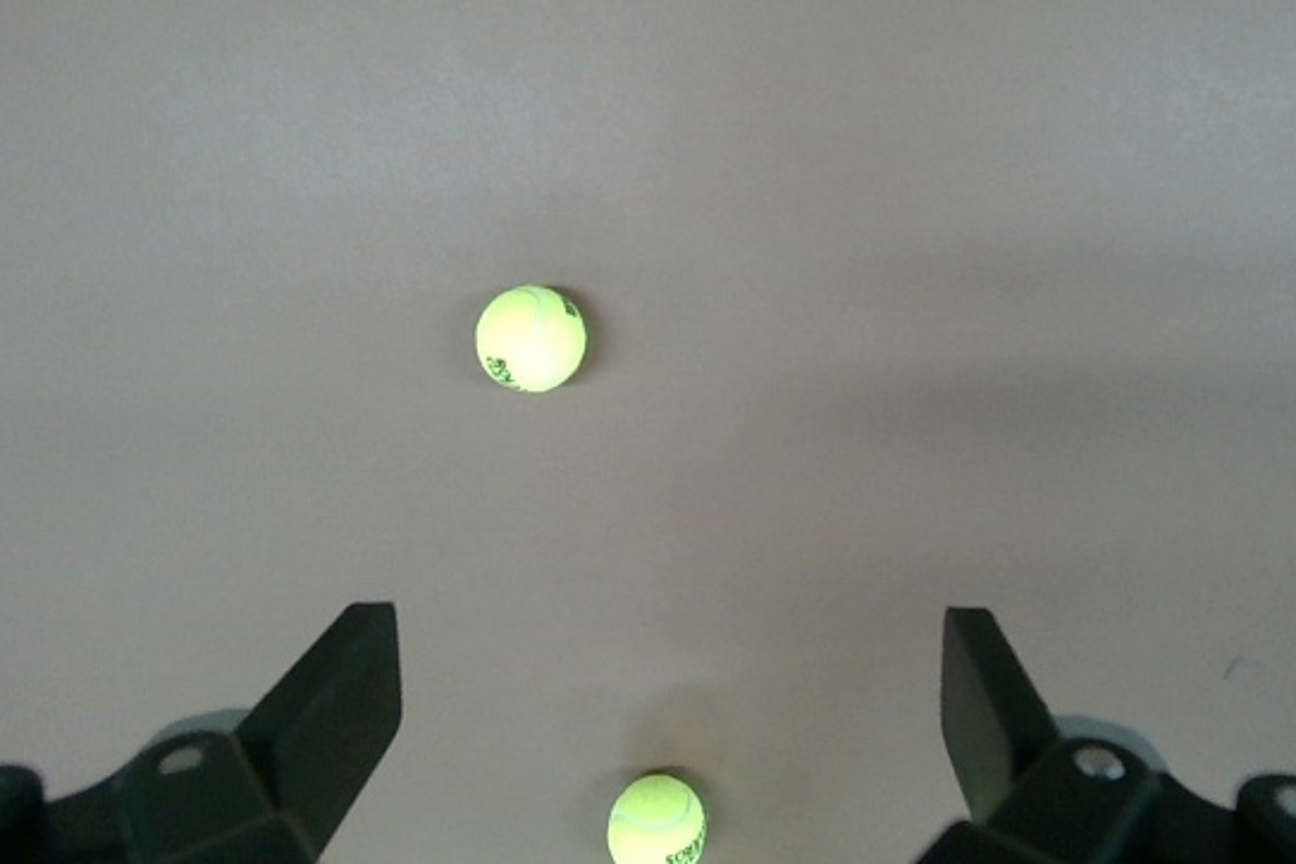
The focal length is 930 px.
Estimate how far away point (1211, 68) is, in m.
0.60
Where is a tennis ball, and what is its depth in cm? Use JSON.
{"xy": [659, 824], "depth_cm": 62.3}
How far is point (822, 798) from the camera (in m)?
0.68
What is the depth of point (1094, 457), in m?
0.64
